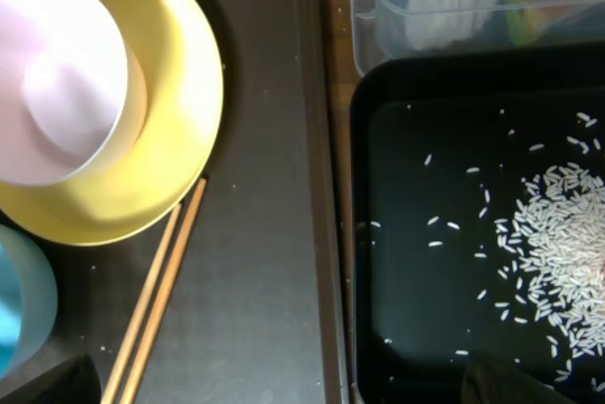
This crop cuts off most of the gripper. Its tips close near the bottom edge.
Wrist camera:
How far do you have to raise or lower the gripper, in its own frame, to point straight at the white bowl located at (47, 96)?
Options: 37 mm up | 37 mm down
37 mm up
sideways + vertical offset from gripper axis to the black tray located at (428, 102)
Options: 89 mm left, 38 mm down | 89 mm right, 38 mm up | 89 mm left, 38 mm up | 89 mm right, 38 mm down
89 mm right, 38 mm up
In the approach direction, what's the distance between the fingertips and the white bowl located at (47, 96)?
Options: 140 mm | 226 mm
226 mm
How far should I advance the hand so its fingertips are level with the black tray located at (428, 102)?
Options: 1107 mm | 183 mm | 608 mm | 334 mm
183 mm
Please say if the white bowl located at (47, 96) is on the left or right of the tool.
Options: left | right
left
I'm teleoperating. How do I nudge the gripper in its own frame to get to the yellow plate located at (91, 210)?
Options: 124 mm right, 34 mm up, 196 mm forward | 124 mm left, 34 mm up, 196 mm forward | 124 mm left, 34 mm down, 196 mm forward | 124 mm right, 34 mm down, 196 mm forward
124 mm left, 34 mm down, 196 mm forward
